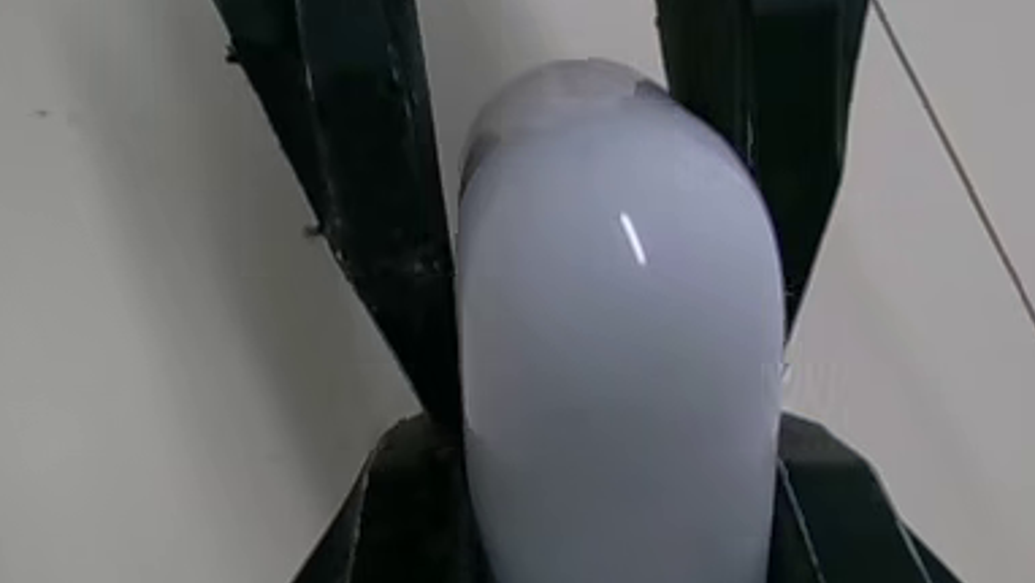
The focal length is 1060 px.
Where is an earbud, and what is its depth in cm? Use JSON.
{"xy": [619, 253], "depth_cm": 6.2}
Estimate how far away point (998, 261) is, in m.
0.246
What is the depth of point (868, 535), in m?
0.069
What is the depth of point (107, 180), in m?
0.172
